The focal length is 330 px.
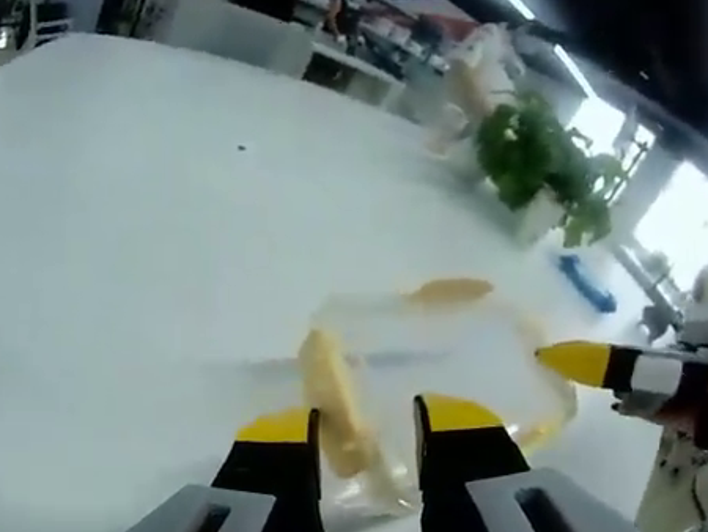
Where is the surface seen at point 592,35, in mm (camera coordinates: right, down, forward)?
(2868, -2758, 2513)

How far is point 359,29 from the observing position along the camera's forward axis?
10.031 feet

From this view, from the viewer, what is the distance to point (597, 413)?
0.294 meters

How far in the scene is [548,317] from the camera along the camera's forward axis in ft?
1.394

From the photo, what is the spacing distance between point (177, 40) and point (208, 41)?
90mm

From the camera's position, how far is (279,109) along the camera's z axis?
56.6 centimetres

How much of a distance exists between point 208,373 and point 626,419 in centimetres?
50.4

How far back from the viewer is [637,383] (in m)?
0.130

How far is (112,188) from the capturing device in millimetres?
227

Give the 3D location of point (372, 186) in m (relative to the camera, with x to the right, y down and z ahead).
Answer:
(0.026, -0.113, 0.468)

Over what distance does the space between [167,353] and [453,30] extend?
508.7cm

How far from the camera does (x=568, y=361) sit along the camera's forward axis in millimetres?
171

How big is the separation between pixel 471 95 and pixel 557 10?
3.222 meters

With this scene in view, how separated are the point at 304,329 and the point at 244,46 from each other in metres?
0.871

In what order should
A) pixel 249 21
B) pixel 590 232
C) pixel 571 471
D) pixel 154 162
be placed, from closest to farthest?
pixel 571 471 < pixel 154 162 < pixel 590 232 < pixel 249 21

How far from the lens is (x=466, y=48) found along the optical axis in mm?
1134

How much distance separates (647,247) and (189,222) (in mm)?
4663

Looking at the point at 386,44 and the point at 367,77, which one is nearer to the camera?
the point at 367,77

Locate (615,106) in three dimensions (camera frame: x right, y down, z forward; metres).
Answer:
(3.912, -2.349, 3.409)

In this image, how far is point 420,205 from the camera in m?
0.503

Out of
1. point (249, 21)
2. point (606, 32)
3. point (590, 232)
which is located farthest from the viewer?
point (606, 32)

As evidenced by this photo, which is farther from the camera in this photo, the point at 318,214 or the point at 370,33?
the point at 370,33

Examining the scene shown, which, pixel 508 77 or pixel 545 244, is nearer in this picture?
pixel 545 244
